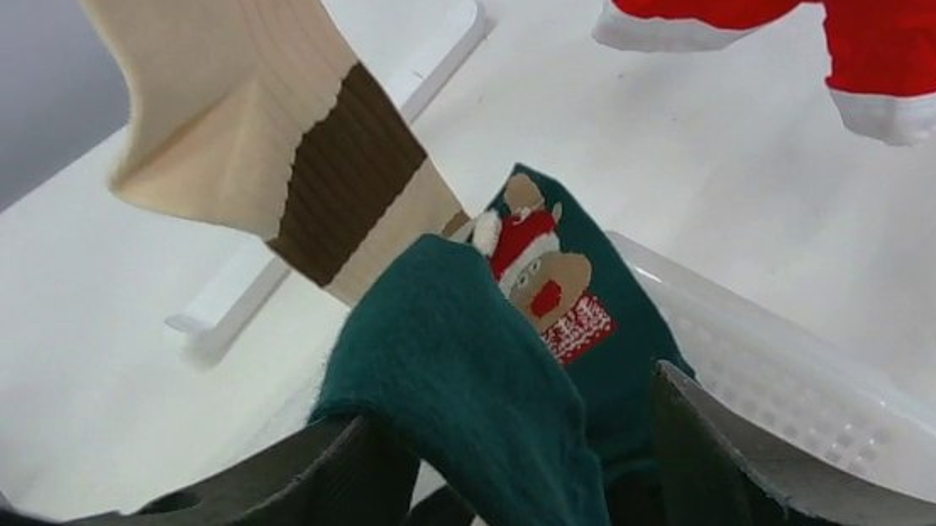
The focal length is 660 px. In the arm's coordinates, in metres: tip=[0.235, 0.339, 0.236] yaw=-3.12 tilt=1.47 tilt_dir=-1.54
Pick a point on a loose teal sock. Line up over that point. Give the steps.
Loose teal sock: pixel (483, 376)
Spot straight below the gripper: (537, 407)
Gap right in the image ≈ -0.010 m
Gap up in the image ≈ 0.001 m
Image right, in the arm's axes = (cos(yaw), sin(yaw)) = (cos(-3.12), sin(-3.12)) = (-1.000, -0.022)
Image up, in the arm's axes = (-sin(yaw), cos(yaw)) = (0.022, -1.000)
Move = gap right × image right + gap up × image up = -0.010 × (-1.000, -0.022) + 0.001 × (0.022, -1.000) = (0.010, -0.001) m
Target = tip + move = (0.235, 0.339) + (0.010, -0.001) = (0.245, 0.338) m
Distance to move = √(0.010² + (-0.001)²) = 0.010 m
Lined up before the move (within 0.02 m)? 0.010 < 0.02, so yes
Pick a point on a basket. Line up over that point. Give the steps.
Basket: pixel (847, 427)
Spot straight below the gripper: (537, 407)
Gap right in the image ≈ 0.121 m
Gap up in the image ≈ 0.040 m, ignoring height (the point only appears below the landing spot because of the viewpoint)
Image right, in the arm's axes = (cos(yaw), sin(yaw)) = (cos(-3.12), sin(-3.12)) = (-1.000, -0.022)
Image up, in the arm's axes = (-sin(yaw), cos(yaw)) = (0.022, -1.000)
Move = gap right × image right + gap up × image up = 0.121 × (-1.000, -0.022) + 0.040 × (0.022, -1.000) = (-0.120, -0.043) m
Target = tip + move = (0.235, 0.339) + (-0.120, -0.043) = (0.115, 0.296) m
Distance to move = √((-0.120)² + (-0.043)²) = 0.127 m
Lined up before the move (within 0.02 m)? 0.127 ≥ 0.02, so no
